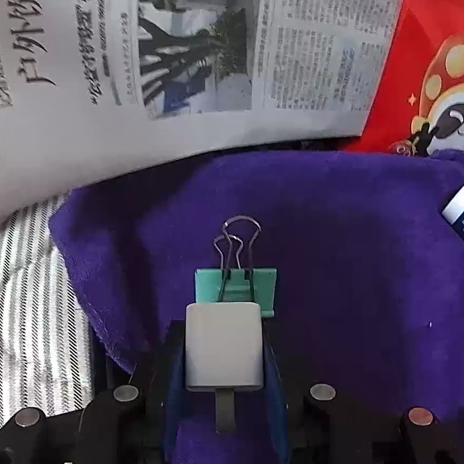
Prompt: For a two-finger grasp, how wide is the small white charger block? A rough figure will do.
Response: 1 in

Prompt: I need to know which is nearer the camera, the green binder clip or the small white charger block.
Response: the small white charger block

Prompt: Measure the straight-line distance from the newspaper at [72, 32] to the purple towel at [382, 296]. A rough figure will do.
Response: 9 in

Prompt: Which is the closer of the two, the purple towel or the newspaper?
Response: the newspaper

